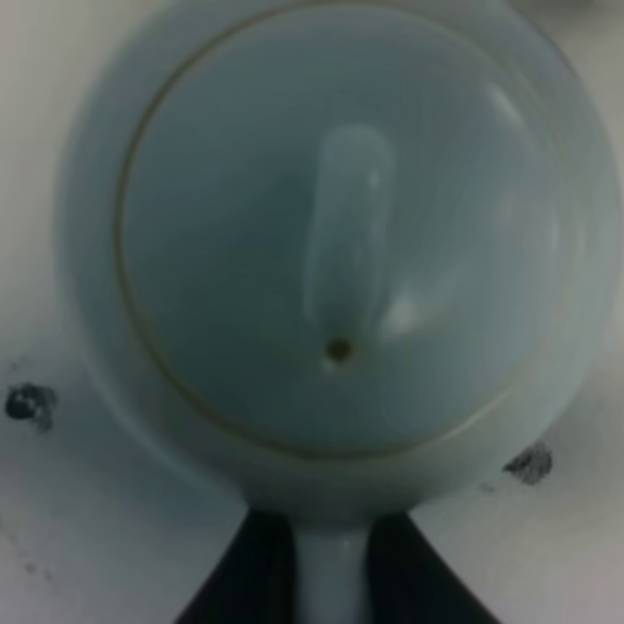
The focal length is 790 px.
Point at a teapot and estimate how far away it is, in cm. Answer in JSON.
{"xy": [334, 247], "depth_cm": 15.1}
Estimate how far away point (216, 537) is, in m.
0.176
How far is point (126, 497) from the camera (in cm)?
17.6
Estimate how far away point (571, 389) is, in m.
0.171
